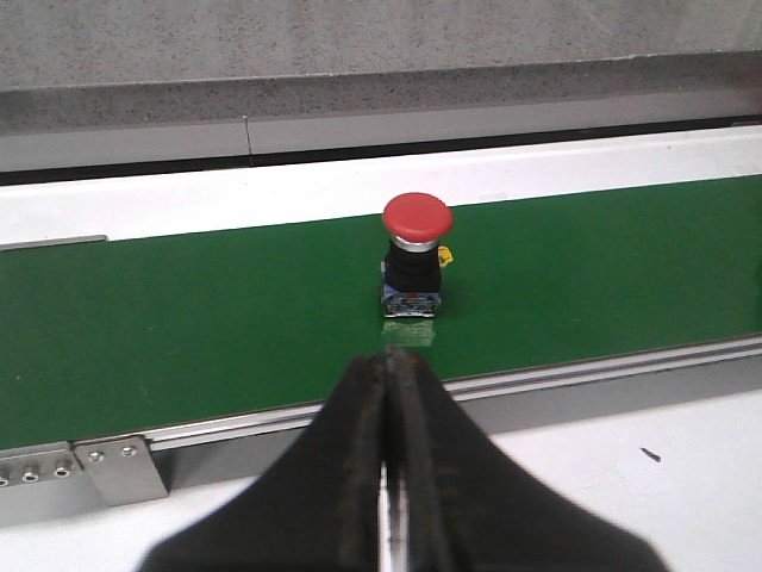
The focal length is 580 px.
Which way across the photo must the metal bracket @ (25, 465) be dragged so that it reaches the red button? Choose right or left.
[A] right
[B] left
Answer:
A
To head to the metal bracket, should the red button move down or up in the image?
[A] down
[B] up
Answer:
A
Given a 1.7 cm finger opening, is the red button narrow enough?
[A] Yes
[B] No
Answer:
B
